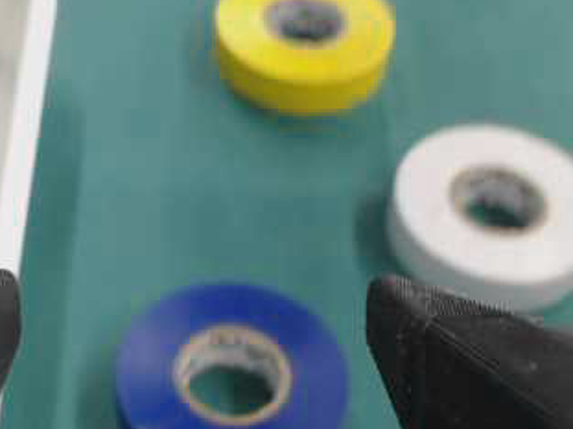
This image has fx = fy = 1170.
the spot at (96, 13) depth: 50.5 cm.
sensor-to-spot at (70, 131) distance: 45.4 cm.
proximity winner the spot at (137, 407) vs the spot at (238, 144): The spot at (137, 407).
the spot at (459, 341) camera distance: 13.2 cm.
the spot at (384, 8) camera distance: 50.1 cm.
